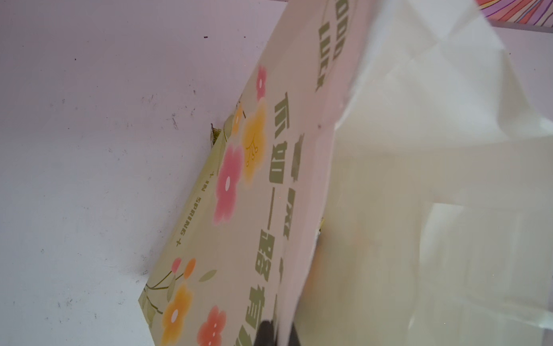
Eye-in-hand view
Of pixel (444, 70) and pixel (43, 121), nearest the camera position is pixel (444, 70).
In the real scene, pixel (122, 33) and pixel (41, 184) are separated by 8.7 inches, point to point.
Of pixel (488, 40) and pixel (32, 170), the camera is farther from pixel (32, 170).
Going straight from pixel (32, 170) to pixel (43, 121) covers 2.4 inches.
From the camera, pixel (122, 33) is more distant than pixel (41, 184) by 2.9 inches.
The distance between the lens and pixel (41, 213) is 12.0 inches.
As the crow flies, pixel (444, 70) to pixel (41, 213) is 15.8 inches.
